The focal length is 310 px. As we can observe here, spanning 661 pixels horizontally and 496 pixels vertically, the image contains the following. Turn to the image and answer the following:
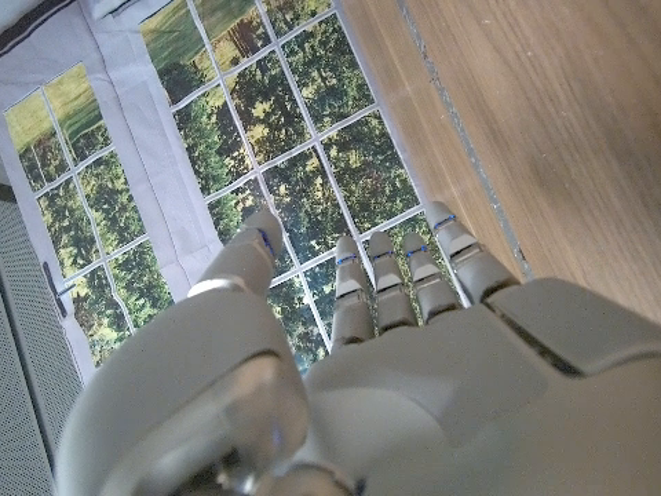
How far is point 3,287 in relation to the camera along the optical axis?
4.514ft

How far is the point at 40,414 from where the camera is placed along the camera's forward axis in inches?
51.29

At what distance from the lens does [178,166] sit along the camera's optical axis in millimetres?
692

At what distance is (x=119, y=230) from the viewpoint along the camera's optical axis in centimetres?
72.7

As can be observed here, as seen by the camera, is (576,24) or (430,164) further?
(430,164)

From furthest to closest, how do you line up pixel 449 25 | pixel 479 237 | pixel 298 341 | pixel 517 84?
1. pixel 298 341
2. pixel 479 237
3. pixel 449 25
4. pixel 517 84

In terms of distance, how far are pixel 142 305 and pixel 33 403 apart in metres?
1.054

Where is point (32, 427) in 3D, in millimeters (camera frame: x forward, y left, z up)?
(1280, 1126, -632)

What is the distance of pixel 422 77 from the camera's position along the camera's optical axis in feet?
1.084

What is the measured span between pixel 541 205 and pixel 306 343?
1.651 feet

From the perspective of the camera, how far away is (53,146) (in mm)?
774

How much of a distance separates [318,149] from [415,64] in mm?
301

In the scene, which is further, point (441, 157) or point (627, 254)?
point (441, 157)

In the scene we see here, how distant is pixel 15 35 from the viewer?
79.7 centimetres

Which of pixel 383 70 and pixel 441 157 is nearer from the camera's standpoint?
pixel 441 157

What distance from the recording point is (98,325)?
73.6cm

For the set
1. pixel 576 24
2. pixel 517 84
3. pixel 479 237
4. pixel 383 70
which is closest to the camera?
pixel 576 24

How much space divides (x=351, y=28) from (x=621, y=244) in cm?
60.1

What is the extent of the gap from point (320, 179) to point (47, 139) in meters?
0.654

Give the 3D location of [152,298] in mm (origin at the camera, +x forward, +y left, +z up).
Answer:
(703, 380, -101)

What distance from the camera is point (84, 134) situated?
752mm

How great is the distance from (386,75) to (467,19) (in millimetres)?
295

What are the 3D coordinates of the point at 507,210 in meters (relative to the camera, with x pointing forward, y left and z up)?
(0.251, -0.152, 0.030)
